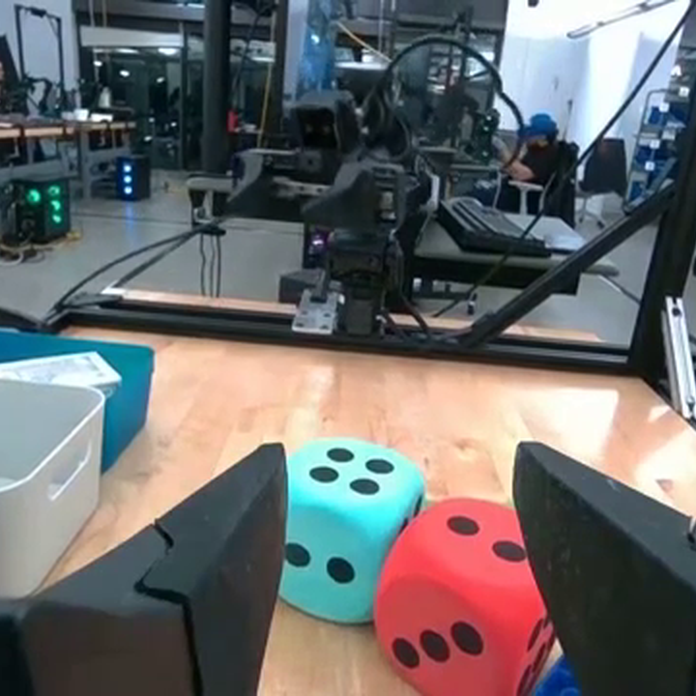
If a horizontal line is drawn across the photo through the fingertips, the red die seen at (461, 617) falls below it.
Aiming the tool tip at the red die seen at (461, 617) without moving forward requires 4.6 centimetres right and 15.9 centimetres down.
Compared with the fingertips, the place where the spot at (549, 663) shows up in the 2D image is lower.
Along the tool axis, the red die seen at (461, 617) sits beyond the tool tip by 13.5 centimetres.
